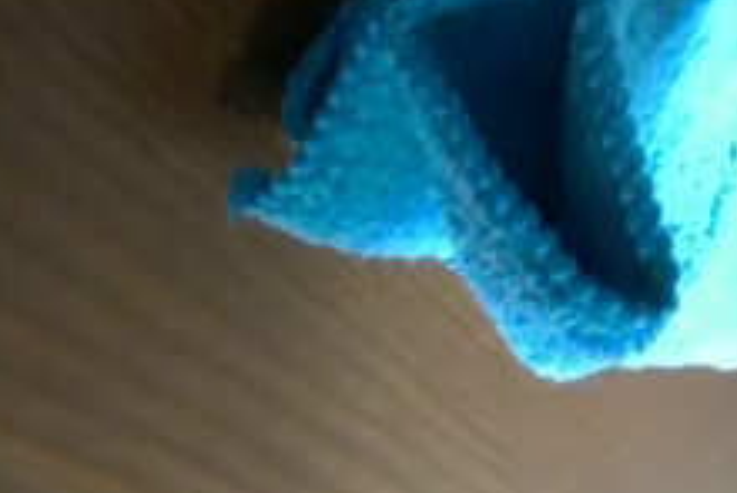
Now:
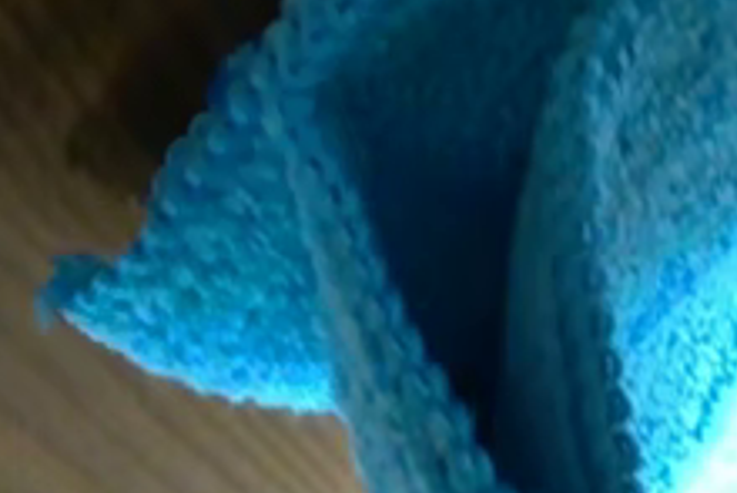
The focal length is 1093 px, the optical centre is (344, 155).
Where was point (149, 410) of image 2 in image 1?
[290, 278]
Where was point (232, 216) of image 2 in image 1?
[363, 123]
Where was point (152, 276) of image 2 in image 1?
[313, 174]
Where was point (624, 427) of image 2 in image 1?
[656, 227]
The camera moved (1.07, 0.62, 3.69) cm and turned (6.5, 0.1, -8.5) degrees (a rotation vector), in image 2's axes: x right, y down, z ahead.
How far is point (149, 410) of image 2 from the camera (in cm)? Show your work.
Same point in image 1: (290, 278)
Lens distortion: small
Corrected for the turn = (290, 278) rotated by (-6.5, -0.1, 8.5) degrees = (260, 396)
Parallax in x = 260 − 149 = 111 px
Pixels from centre = 260 − 344 = -84 px
Depth = (focal length × move right − pixels from centre × move ahead) ÷ parallax = (1093 × 1.07 − (-84) × 3.69) ÷ 111 = (1169.51 − (-309.96)) ÷ 111 = 1479.47 ÷ 111 = 13.3 cm
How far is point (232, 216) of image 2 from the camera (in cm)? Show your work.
Same point in image 1: (363, 123)
Lens distortion: small
Corrected for the turn = (363, 123) rotated by (-6.5, -0.1, 8.5) degrees = (356, 250)
Parallax in x = 356 − 232 = 124 px
Pixels from centre = 356 − 344 = 12 px
Depth = (focal length × move right − pixels from centre × move ahead) ÷ parallax = (1093 × 1.07 − 12 × 3.69) ÷ 124 = (1169.51 − 44.28) ÷ 124 = 1125.23 ÷ 124 = 9.1 cm
